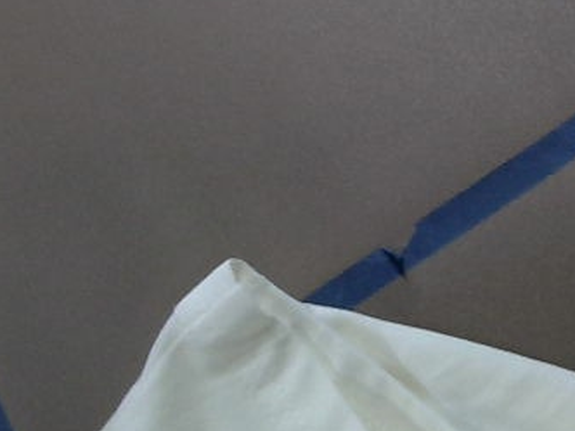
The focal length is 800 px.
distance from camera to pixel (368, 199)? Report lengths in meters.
Approximately 0.225 meters.
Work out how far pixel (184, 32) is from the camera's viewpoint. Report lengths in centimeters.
Approximately 25.3 centimeters.
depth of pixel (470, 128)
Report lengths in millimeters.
Approximately 219 millimeters.
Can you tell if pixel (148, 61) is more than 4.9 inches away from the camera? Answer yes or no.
Yes.
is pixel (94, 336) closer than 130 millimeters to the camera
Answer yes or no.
No.
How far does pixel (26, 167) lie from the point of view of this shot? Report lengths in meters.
Approximately 0.262 meters.
